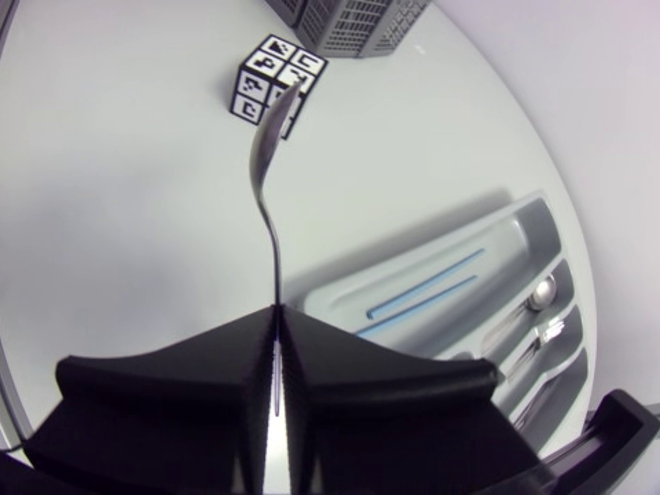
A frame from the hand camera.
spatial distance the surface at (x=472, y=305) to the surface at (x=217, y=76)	0.35 metres
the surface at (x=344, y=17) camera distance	0.27 metres
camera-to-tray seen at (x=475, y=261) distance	0.32 metres
